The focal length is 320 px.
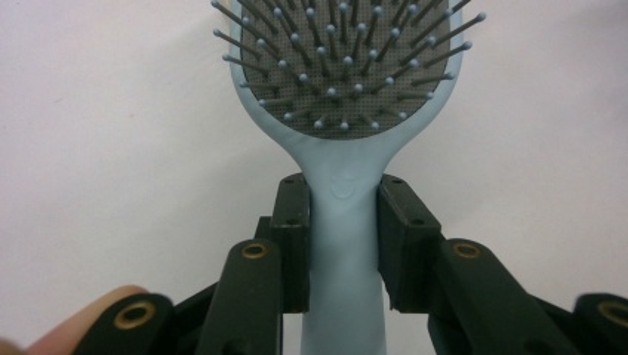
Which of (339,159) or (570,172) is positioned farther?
(570,172)

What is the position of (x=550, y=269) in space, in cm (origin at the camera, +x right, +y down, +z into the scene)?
(13.0, 5.1, 17.6)

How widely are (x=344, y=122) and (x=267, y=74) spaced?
0.084 ft

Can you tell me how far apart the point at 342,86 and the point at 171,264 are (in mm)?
142

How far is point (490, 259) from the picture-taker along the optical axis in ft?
0.22

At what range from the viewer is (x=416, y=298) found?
0.08 metres

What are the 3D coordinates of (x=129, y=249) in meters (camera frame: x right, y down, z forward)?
(-0.103, 0.040, 0.178)

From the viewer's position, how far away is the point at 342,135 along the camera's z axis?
0.09 metres

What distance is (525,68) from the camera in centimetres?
23.3

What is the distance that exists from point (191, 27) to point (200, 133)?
97 millimetres

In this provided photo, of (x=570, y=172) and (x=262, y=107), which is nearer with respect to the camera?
(x=262, y=107)

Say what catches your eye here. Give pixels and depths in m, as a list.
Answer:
- handle [344, 244]: 0.089 m

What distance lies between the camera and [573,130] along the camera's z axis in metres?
0.21

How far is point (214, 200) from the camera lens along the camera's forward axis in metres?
0.19

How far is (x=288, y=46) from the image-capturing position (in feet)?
0.29

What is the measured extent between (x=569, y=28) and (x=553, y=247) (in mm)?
182

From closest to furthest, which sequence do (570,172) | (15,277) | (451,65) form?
(451,65) → (15,277) → (570,172)

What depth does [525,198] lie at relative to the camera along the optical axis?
0.633 ft
